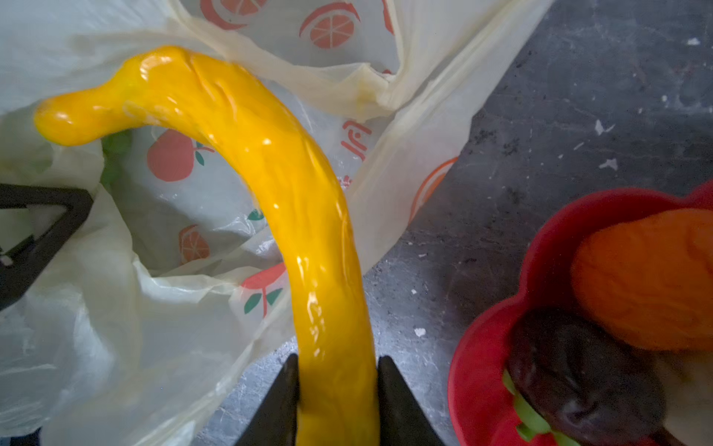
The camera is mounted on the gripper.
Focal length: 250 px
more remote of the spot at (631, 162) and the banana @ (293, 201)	the spot at (631, 162)
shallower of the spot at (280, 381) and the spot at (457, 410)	the spot at (280, 381)
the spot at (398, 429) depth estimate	6.1 centimeters
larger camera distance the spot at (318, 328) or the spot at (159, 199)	the spot at (159, 199)
